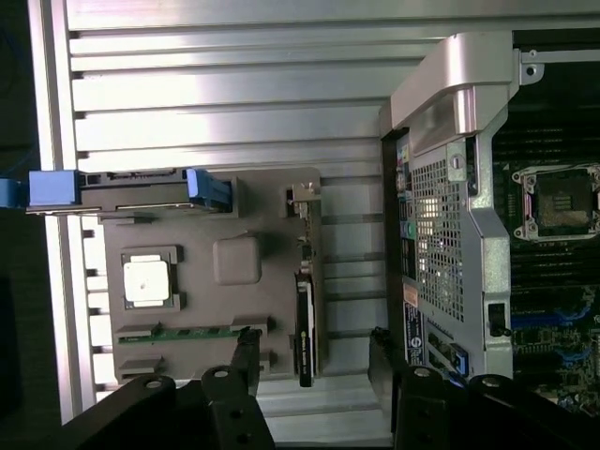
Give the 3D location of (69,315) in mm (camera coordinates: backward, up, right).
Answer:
(-377, -89, -236)

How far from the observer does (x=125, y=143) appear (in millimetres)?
373

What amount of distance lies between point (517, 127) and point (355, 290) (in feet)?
0.746

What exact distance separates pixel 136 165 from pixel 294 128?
166mm

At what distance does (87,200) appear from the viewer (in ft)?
0.720

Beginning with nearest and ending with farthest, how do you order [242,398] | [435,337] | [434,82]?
[242,398] → [434,82] → [435,337]

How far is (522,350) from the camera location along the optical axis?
1.218ft

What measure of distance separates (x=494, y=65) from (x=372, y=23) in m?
0.205

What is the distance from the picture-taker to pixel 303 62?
0.374 metres

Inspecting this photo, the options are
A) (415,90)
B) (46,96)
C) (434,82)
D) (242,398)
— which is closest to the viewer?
(242,398)

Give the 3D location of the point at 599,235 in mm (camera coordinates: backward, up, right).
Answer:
(-367, -7, 302)

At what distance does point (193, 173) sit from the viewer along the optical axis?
0.689ft

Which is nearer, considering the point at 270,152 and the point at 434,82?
the point at 434,82

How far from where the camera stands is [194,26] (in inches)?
14.59

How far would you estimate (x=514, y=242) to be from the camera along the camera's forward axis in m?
0.366

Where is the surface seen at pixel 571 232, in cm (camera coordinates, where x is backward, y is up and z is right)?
(-36.7, -0.3, 27.3)

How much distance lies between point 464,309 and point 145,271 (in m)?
0.280

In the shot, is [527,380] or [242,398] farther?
[527,380]

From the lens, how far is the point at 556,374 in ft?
1.220

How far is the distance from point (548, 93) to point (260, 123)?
0.834ft

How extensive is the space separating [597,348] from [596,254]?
0.314 feet

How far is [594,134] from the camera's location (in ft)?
1.190

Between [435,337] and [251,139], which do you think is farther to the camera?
[251,139]
